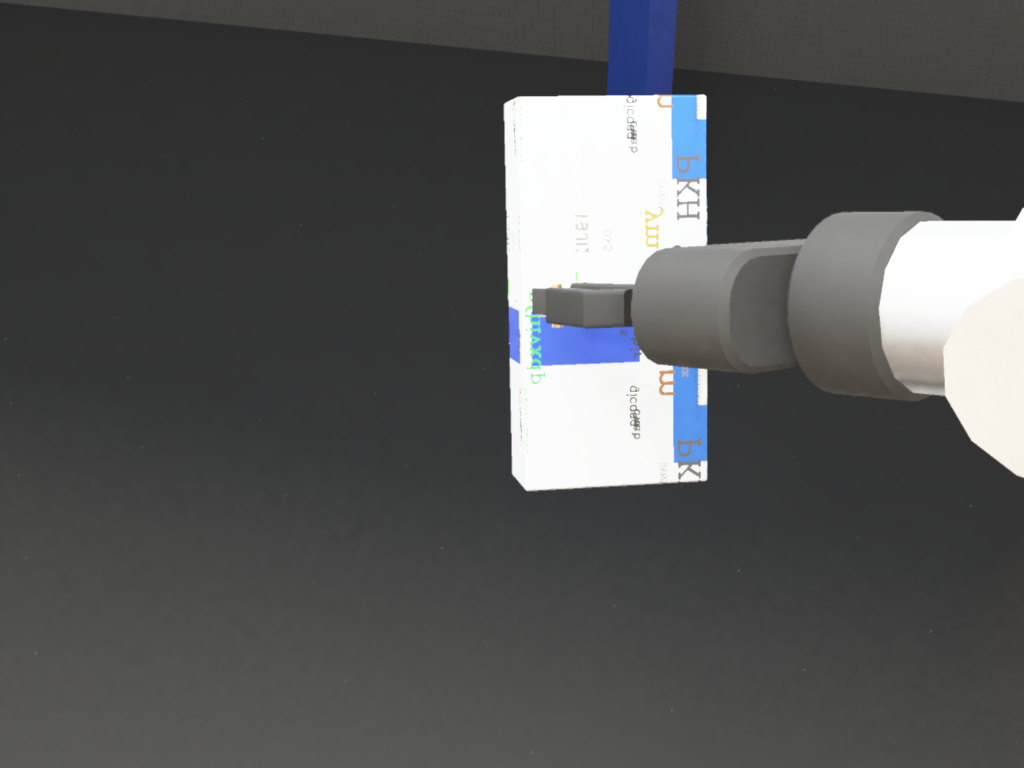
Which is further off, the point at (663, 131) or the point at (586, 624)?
the point at (586, 624)
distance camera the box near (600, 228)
about 0.63 m
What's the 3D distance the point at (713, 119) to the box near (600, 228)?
about 2.39 m
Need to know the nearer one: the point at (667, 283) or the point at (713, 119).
the point at (667, 283)
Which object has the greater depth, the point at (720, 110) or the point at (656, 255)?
the point at (720, 110)
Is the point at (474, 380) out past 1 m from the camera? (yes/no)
yes
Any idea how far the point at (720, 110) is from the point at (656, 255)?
about 2.51 m
